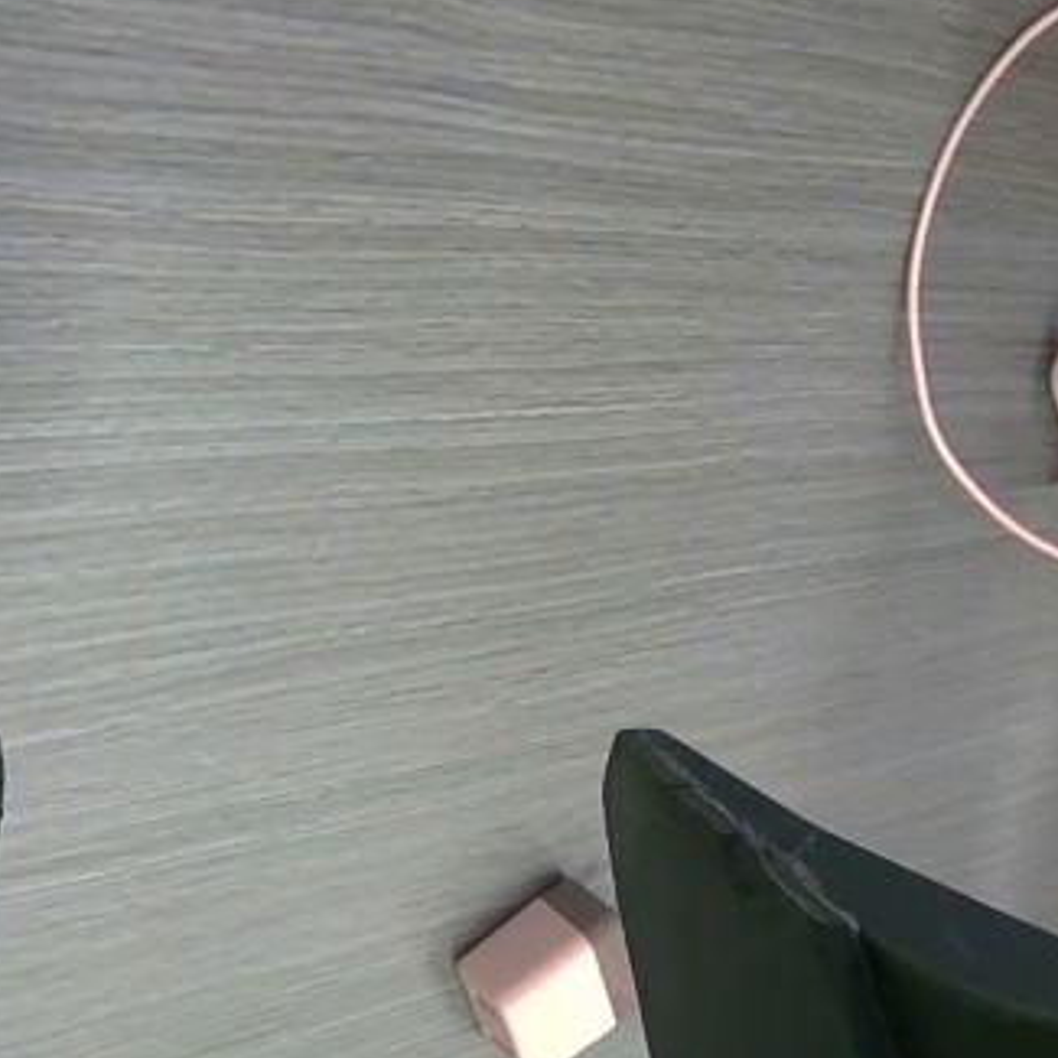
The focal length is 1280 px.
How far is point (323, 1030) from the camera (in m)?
0.353
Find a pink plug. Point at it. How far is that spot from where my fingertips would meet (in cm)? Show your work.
Where the fingertips would meet: at (312, 737), depth ~ 14.9 cm
Pink plug: at (545, 981), depth ~ 35.7 cm
Ahead = object depth - fingertip depth = 35.7 - 14.9 = 20.8 cm
Right of the fingertips ~ 6.0 cm
Down from the fingertips ~ 9.4 cm
Total distance = sqrt(ahead**2 + right**2 + down**2) = sqrt(20.8**2 + 6.0**2 + 9.4**2) = 23.6 cm
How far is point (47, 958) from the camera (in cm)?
29.9
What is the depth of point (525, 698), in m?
0.354
